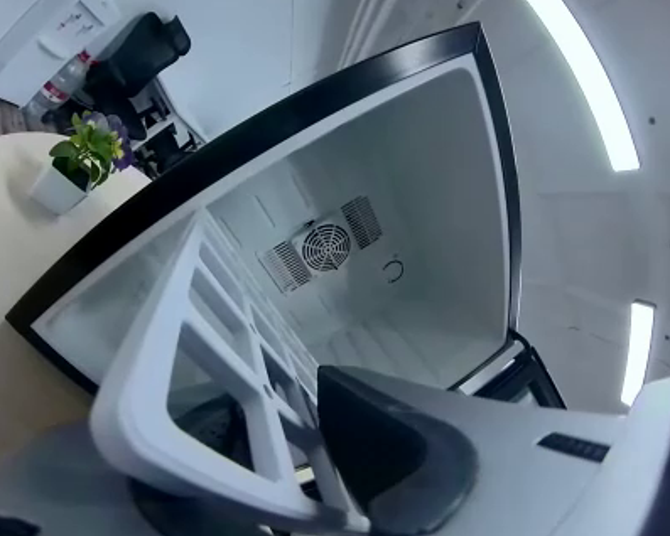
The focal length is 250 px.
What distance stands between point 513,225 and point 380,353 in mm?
286

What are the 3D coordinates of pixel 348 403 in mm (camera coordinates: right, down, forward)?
(6, 51, 92)

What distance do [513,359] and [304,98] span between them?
16.29 inches

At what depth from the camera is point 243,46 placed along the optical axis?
1822 mm

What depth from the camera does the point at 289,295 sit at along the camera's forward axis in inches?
16.99

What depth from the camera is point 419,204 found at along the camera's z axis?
361 millimetres

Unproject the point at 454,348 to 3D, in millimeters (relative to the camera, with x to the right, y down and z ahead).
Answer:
(186, 124, 380)

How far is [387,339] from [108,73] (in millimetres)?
2092

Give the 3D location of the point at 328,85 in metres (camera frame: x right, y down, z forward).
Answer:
(-0.001, -0.106, 0.127)

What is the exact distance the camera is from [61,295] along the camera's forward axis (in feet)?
0.391

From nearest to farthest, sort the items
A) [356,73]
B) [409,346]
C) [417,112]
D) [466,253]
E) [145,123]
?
[356,73]
[417,112]
[466,253]
[409,346]
[145,123]

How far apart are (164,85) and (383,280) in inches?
89.69

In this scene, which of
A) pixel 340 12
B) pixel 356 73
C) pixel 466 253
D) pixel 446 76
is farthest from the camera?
pixel 340 12

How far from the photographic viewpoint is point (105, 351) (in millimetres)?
178

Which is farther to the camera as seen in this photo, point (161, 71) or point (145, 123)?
point (145, 123)

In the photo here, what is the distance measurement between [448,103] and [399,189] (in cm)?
19.5

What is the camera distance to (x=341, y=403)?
0.311 ft

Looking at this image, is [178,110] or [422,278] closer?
[422,278]

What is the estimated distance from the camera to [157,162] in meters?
1.920

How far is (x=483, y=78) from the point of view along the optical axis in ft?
0.519

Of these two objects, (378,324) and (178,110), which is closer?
(378,324)

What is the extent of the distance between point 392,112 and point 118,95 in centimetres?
212.0

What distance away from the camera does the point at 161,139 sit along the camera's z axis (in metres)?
1.800
